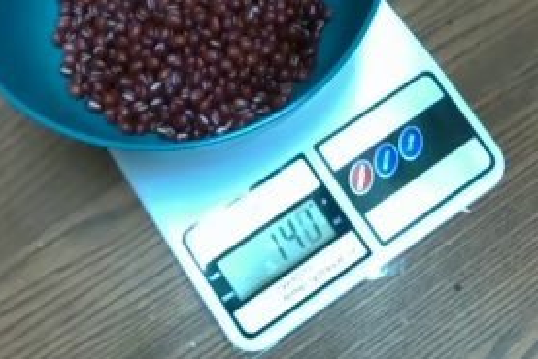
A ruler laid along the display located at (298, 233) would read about five centimetres.
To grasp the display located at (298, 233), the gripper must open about two centimetres.
